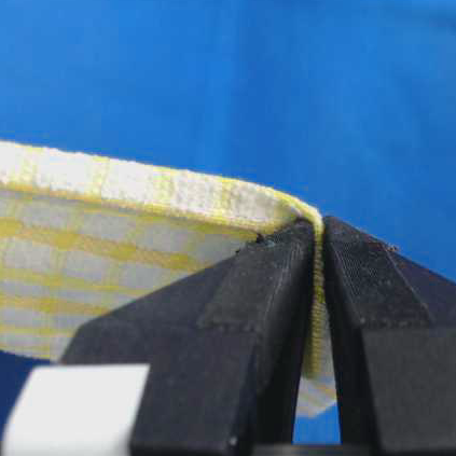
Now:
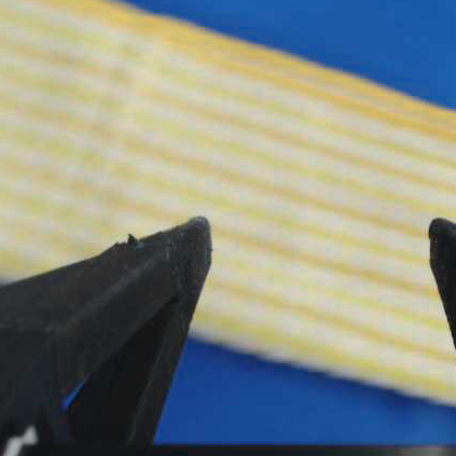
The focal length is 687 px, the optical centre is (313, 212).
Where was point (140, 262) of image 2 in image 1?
on the gripper
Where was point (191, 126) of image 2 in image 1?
out of view
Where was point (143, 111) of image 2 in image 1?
out of view
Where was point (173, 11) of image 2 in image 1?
out of view
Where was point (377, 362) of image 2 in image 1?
out of view
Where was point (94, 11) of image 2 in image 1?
out of view
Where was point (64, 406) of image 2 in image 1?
on the gripper
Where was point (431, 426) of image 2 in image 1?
out of view
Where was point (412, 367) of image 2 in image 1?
out of view
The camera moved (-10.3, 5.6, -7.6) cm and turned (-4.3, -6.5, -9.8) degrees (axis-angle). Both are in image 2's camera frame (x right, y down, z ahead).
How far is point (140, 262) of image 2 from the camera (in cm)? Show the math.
Same point in image 1: it moves with the camera, so can't triangulate
Estimated depth ~ 12.2 cm
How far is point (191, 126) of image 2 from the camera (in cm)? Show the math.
Same point in image 1: out of view, so can't triangulate
Estimated depth ~ 29.4 cm
